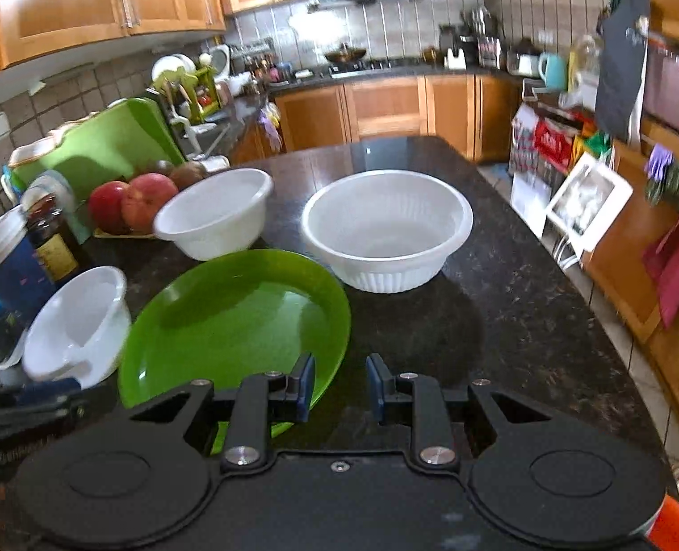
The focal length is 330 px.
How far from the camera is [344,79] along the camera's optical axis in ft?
6.79

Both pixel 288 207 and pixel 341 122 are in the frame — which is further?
pixel 341 122

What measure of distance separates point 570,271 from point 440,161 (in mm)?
1634

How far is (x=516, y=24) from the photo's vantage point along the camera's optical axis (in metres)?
1.75

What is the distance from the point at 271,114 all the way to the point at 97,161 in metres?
1.55

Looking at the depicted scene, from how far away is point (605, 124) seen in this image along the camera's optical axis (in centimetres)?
98.9

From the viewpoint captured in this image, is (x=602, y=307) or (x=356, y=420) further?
(x=602, y=307)

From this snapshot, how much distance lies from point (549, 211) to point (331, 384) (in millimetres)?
1477

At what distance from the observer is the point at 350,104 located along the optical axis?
86.82 inches

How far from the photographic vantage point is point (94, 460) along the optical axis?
0.04 metres

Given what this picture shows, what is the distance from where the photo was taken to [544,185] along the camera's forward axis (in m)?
1.67

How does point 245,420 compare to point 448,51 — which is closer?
point 245,420

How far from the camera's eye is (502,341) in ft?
0.69

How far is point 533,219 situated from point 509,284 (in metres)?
1.87

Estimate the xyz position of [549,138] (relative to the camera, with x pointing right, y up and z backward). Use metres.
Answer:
(1.256, 0.829, -1.582)

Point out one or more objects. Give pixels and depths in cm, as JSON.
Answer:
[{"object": "apples", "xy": [133, 205], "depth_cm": 35.0}, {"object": "green plate", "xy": [236, 325], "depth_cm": 25.7}, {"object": "big ribbed white bowl", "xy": [388, 231], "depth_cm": 30.1}]

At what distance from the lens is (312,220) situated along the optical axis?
0.831 ft

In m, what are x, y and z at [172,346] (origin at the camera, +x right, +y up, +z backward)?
(-0.139, -0.059, -0.247)
